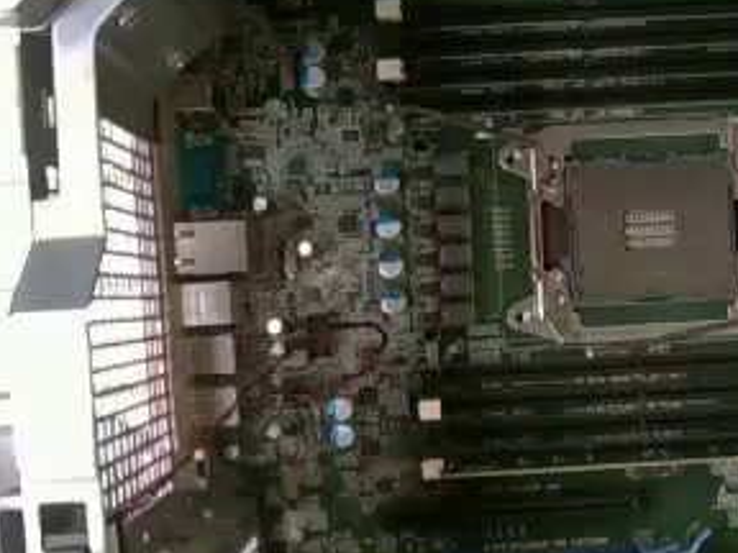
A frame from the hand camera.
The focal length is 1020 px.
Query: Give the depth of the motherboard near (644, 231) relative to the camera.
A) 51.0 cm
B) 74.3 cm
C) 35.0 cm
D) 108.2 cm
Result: C
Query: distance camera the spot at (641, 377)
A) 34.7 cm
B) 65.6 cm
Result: A
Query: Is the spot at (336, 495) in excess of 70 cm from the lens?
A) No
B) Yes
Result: A
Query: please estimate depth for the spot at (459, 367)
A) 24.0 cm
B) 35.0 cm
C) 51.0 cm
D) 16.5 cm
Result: B
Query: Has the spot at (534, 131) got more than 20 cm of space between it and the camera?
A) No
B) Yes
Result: B
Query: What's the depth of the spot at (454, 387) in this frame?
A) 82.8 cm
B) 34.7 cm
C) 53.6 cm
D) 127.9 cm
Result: B
